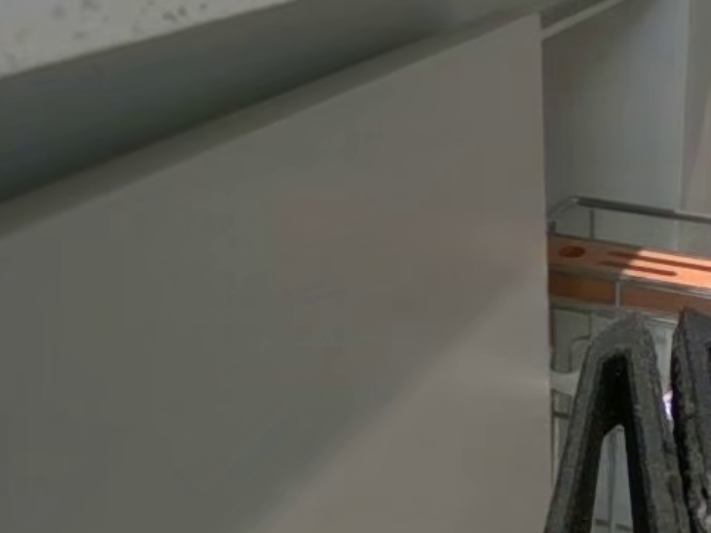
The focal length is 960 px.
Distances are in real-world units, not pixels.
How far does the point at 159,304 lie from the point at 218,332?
0.082 ft

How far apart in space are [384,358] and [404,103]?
91 millimetres

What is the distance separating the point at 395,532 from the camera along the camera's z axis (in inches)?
15.34

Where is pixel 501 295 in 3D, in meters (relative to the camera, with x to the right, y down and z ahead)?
(0.066, 0.014, 0.443)

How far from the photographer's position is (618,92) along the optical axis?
2.348 ft

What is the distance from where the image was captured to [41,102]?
0.863 feet

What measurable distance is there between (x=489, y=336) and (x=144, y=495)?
207 millimetres

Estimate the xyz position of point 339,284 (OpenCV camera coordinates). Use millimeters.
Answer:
(-5, 7, 331)

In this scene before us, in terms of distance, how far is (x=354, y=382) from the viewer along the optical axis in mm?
346

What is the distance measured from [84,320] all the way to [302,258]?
0.269 ft

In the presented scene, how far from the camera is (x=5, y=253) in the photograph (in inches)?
8.95

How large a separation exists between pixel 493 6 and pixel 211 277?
0.233 metres

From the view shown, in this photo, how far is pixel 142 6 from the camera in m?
0.209

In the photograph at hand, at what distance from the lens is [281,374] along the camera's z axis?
0.311 metres

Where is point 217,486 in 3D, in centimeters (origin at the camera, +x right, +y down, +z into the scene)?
(-4.0, 6.5, 29.3)

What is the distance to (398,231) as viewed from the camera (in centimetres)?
35.8

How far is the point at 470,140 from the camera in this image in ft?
1.302
